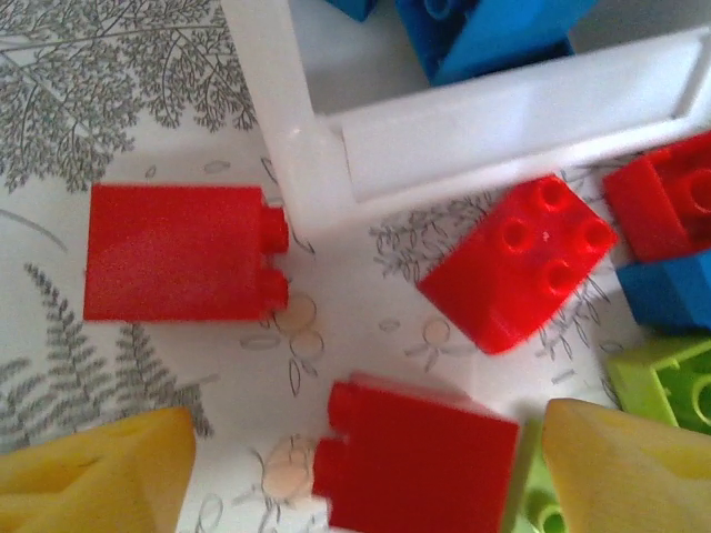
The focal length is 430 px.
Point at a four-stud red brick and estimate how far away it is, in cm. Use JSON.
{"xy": [512, 261], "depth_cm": 11.7}
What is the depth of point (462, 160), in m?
0.102
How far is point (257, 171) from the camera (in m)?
0.133
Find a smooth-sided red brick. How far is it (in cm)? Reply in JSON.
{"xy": [178, 254], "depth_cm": 9.7}
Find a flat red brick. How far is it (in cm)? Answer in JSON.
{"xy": [418, 472], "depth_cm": 9.7}
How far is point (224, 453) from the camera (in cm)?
12.2
